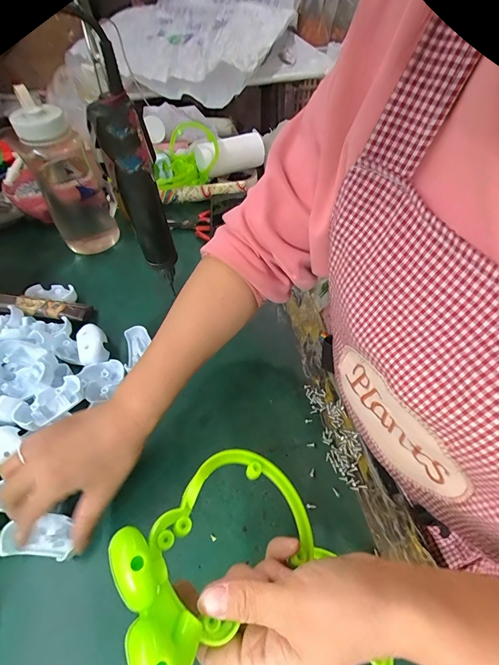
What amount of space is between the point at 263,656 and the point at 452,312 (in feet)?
0.691

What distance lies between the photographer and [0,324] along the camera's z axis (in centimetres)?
39.2

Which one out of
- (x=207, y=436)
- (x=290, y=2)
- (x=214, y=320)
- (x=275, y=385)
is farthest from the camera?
(x=290, y=2)

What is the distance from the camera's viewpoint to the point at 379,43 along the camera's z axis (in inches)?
7.71

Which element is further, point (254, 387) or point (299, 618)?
point (254, 387)

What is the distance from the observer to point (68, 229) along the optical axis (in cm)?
55.8

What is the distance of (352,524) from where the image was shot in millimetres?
306

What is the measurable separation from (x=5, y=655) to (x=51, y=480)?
0.142 metres

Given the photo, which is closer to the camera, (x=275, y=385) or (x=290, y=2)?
(x=275, y=385)

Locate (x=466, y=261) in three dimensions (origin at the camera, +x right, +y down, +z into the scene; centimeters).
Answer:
(11.8, -3.9, 17.7)

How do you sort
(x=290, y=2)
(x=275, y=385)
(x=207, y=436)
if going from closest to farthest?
(x=207, y=436), (x=275, y=385), (x=290, y=2)

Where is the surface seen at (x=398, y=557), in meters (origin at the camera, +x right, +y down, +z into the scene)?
(0.132, 0.200, 0.289)

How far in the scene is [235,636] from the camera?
179mm

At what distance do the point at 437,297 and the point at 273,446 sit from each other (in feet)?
0.754

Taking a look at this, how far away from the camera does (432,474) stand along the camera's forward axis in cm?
23.8

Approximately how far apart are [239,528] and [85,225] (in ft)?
1.779

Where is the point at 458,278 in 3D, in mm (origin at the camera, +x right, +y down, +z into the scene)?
(117, -30, 182)

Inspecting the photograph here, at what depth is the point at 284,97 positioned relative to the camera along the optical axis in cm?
136.4

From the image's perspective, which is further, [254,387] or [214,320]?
[254,387]

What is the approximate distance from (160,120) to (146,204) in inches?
22.94

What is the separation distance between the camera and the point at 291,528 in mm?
303

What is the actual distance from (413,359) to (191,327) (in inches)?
7.44

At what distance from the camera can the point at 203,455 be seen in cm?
34.9
